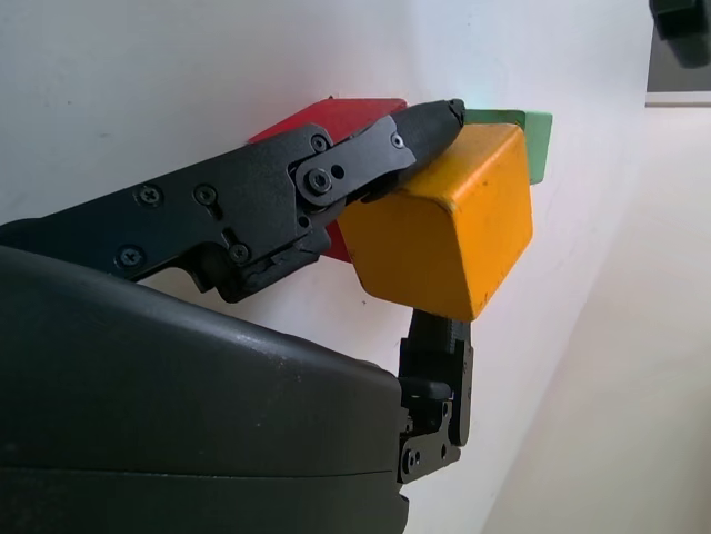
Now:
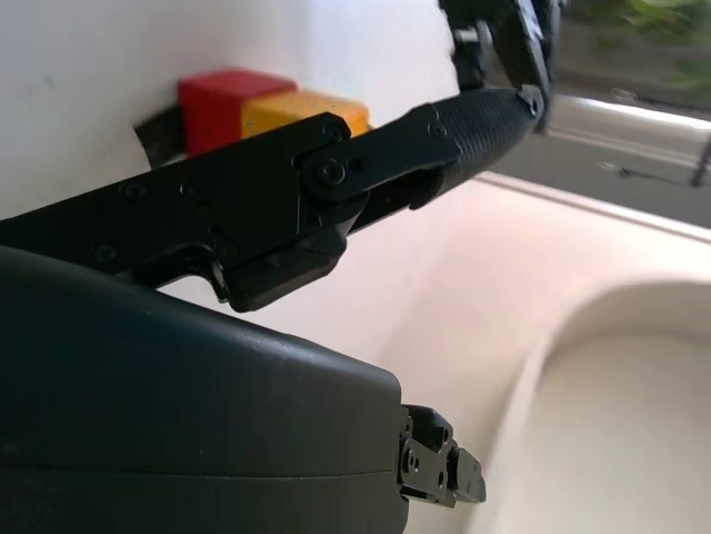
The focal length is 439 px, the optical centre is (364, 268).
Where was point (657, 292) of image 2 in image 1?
out of view
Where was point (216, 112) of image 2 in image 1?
hidden
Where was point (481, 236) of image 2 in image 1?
[671, 185]
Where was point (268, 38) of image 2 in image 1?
[348, 50]
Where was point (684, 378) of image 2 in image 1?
out of view
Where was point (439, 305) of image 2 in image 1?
[624, 283]
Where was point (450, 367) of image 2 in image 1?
[651, 362]
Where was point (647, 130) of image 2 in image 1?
out of view
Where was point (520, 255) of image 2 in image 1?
out of view
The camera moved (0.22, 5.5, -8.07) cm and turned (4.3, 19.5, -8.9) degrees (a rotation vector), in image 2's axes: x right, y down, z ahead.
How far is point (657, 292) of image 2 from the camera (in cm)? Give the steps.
Same point in image 1: out of view, so can't triangulate
Depth by eye ≈ 69.8 cm
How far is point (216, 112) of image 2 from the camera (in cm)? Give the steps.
Same point in image 1: hidden, so can't triangulate
Depth by eye ≈ 21.9 cm
